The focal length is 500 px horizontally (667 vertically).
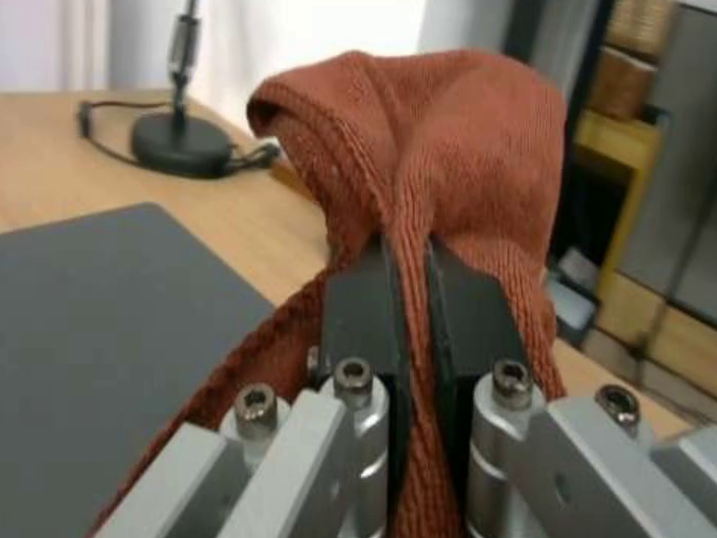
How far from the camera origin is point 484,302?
0.11 meters

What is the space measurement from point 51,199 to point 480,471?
61.7cm

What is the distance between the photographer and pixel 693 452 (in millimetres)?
73

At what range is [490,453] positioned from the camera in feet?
0.29

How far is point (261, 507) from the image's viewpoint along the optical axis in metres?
0.07

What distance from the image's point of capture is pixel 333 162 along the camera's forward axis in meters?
0.15

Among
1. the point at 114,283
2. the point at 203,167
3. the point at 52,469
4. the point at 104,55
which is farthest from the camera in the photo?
the point at 104,55

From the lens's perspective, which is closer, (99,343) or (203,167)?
(99,343)

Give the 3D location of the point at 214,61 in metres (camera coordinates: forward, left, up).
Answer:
(0.895, 0.264, 0.284)

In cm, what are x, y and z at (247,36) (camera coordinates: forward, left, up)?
(84.2, 19.1, 30.1)

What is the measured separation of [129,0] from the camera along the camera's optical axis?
1.02 metres

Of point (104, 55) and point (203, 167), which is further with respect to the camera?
point (104, 55)

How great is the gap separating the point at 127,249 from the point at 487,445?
520mm

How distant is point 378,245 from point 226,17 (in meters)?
0.84

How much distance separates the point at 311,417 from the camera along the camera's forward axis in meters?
0.08

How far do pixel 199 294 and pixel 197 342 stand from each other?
2.40 inches

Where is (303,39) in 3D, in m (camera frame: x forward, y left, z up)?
(0.782, 0.088, 0.276)

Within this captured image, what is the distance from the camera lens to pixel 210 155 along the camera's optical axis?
69.6 centimetres

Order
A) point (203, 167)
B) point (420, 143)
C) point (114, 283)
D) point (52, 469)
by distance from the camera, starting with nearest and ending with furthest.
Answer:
point (420, 143)
point (52, 469)
point (114, 283)
point (203, 167)

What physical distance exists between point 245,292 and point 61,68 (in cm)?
68.8

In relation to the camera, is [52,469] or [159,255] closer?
[52,469]

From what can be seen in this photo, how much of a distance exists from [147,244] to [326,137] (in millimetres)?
449

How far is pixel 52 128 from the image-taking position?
0.71m
